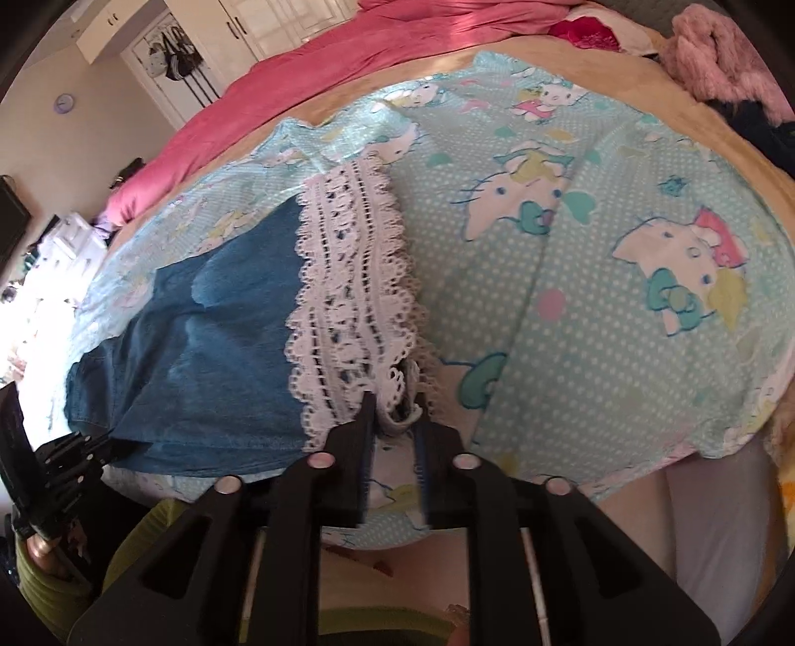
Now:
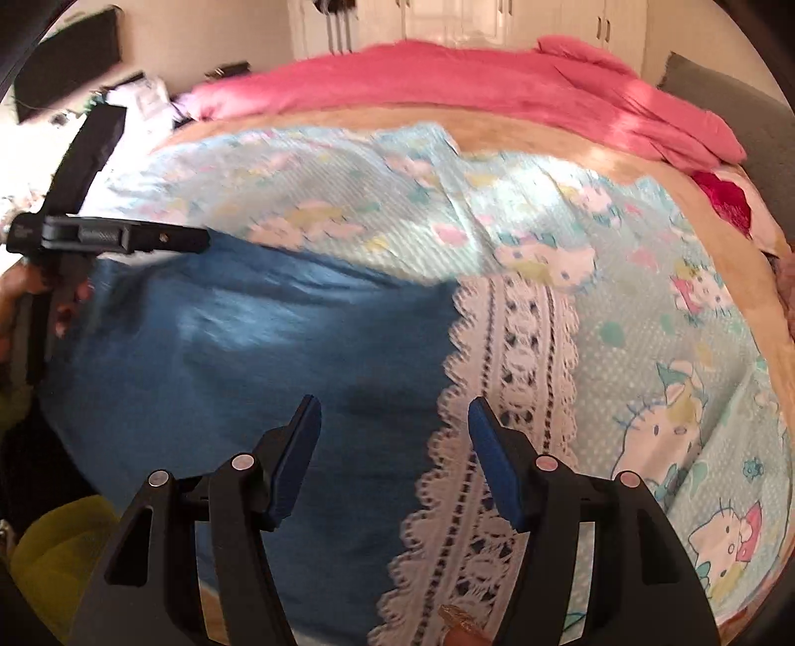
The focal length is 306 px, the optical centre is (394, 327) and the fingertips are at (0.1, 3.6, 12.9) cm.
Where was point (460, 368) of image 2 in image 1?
[307, 245]
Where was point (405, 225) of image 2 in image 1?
[283, 193]
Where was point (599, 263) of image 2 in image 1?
[423, 128]
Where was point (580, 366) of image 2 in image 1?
[408, 191]
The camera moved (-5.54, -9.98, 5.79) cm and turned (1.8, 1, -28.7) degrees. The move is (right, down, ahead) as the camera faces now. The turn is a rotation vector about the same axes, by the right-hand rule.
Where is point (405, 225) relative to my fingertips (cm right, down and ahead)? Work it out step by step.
Match in image 1: (283, 193)
Lens distortion: too large to triangulate
Depth: about 25.4 cm
Right of the camera: about 1.0 cm
Down from the camera: about -8.8 cm
Offset = (right, down, depth) - fingertips = (1.0, -8.8, 25.4) - (0.1, 3.6, 12.9) = (0.9, -12.4, 12.5) cm
Between the fingers? no
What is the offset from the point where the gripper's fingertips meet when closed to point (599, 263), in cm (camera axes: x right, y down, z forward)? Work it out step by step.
Match in image 1: (423, 128)
Lens distortion: too large to triangulate
Depth: about 21.0 cm
Right of the camera: about 17.3 cm
Down from the camera: about -5.3 cm
Offset = (right, down, depth) - fingertips = (17.3, -5.3, 21.0) - (0.1, 3.6, 12.9) = (17.2, -8.9, 8.1) cm
Between the fingers? no
